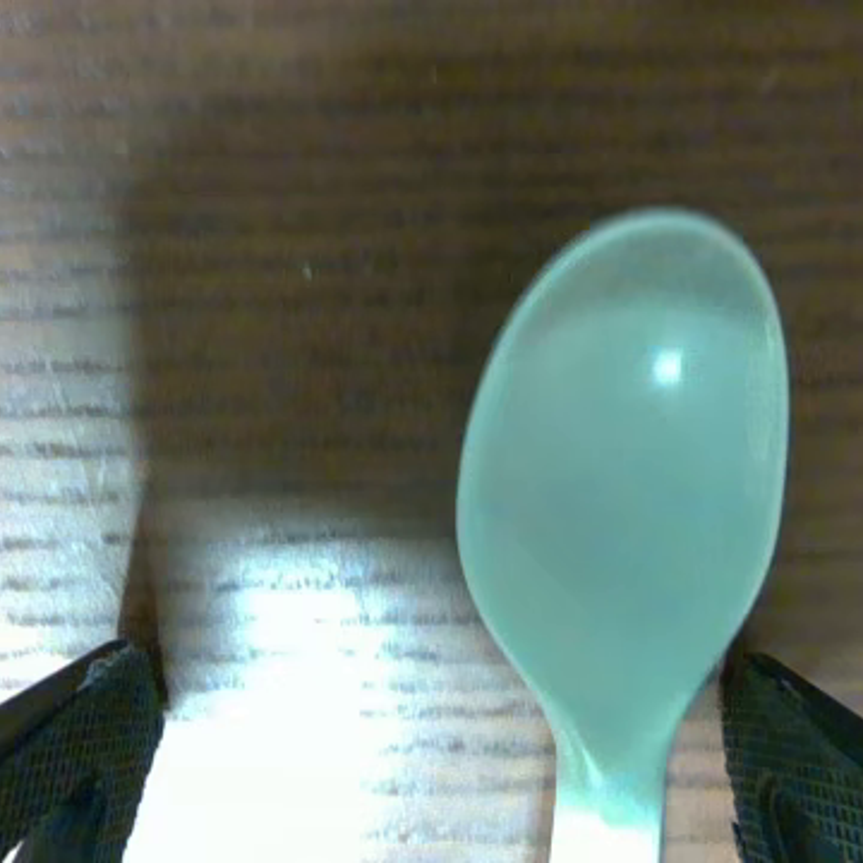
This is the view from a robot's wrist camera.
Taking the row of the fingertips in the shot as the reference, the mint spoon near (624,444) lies above it.
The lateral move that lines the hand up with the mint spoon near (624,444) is 19 mm right.
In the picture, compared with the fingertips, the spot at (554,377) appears higher.
